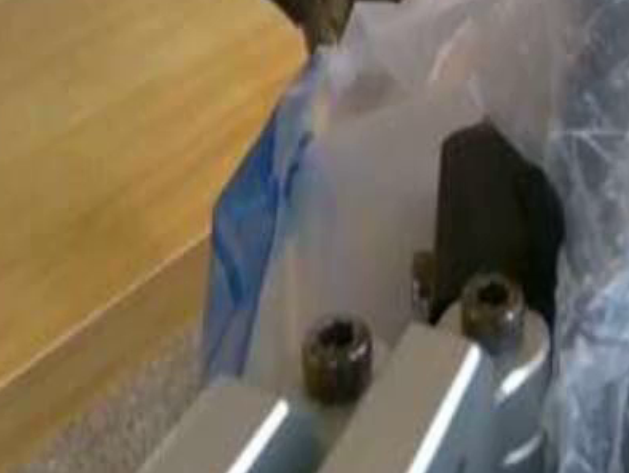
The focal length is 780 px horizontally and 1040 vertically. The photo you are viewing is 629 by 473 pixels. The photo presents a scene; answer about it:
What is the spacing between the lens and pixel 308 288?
14.4cm

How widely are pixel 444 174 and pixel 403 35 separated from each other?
1.35 inches

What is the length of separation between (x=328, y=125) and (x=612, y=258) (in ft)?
0.22

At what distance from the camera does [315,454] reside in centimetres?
9.2

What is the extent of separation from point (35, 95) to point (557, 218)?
310 millimetres

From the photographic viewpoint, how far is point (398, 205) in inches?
5.37

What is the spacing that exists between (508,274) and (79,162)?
0.962ft

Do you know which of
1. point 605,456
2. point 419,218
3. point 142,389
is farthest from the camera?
point 142,389

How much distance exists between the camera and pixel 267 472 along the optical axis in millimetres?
86

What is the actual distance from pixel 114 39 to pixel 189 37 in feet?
0.11

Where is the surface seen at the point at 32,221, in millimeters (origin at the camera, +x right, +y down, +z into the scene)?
(-112, -6, 353)

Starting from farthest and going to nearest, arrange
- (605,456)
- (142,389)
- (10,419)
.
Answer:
(142,389) → (10,419) → (605,456)

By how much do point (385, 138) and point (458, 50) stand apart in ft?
0.06

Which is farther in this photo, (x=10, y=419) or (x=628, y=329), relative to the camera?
(x=10, y=419)

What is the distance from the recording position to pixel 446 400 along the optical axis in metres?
0.08

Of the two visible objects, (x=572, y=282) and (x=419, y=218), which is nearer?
(x=572, y=282)

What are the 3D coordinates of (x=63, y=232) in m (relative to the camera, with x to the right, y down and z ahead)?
(-0.101, -0.003, 0.354)

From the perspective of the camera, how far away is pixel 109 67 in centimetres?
38.5

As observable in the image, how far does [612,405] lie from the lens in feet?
0.31

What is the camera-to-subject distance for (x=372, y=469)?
0.256ft

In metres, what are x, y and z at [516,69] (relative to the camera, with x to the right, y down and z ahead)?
(0.031, -0.019, 0.116)

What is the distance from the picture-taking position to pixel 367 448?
80 mm
